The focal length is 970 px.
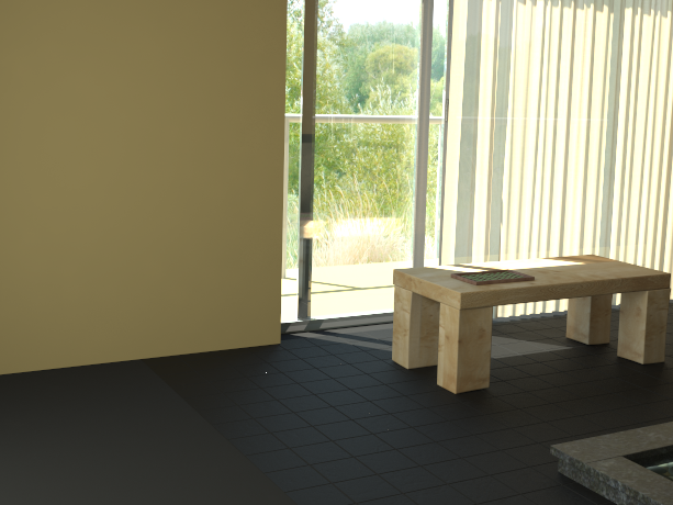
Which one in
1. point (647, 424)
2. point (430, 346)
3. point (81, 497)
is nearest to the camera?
point (81, 497)

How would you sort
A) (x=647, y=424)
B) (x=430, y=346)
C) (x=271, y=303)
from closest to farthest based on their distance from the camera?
1. (x=647, y=424)
2. (x=430, y=346)
3. (x=271, y=303)

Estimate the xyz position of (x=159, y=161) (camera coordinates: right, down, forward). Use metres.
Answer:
(-0.73, -0.38, 4.08)

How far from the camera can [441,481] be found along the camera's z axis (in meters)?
2.96

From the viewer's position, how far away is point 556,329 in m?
4.82

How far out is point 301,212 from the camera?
15.1 feet

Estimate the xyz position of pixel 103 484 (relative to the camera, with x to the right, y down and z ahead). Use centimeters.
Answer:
(-67, 67, 291)

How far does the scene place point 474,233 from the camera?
4.81 metres

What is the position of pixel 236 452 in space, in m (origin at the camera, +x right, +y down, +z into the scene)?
(-0.32, 0.64, 3.17)

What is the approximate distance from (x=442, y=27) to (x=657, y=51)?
1.27m

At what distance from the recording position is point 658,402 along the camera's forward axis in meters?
3.72

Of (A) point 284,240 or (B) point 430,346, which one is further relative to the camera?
(A) point 284,240

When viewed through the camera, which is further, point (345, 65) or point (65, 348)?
point (345, 65)

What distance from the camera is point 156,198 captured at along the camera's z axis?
410 centimetres

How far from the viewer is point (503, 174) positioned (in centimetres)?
483

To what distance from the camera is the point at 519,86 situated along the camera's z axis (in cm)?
478

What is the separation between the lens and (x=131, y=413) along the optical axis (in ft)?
11.6

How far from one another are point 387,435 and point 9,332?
5.24ft

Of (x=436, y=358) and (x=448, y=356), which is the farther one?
(x=436, y=358)

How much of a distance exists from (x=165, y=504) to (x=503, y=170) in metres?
2.67

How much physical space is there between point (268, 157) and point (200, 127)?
34 cm

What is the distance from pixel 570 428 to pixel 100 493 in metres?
1.60

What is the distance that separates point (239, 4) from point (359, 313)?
63.6 inches
